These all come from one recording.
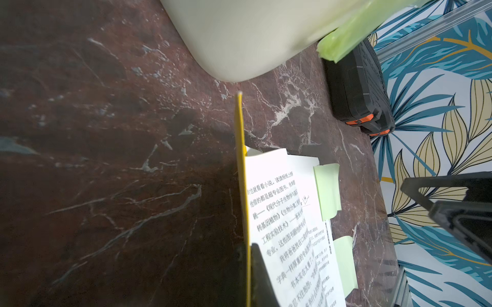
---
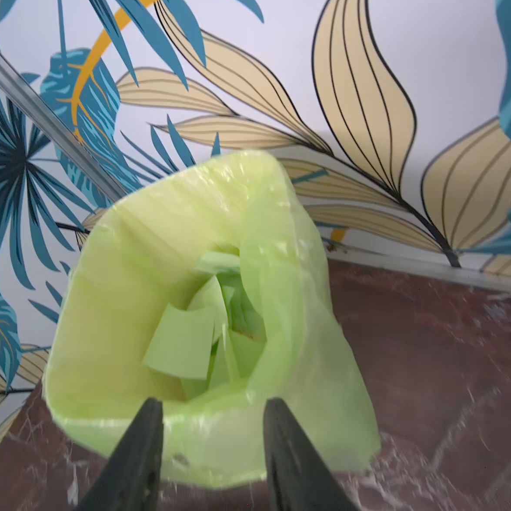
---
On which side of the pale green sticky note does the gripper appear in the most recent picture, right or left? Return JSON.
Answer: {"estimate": "right"}
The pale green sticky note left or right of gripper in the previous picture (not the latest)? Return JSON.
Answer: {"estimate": "right"}
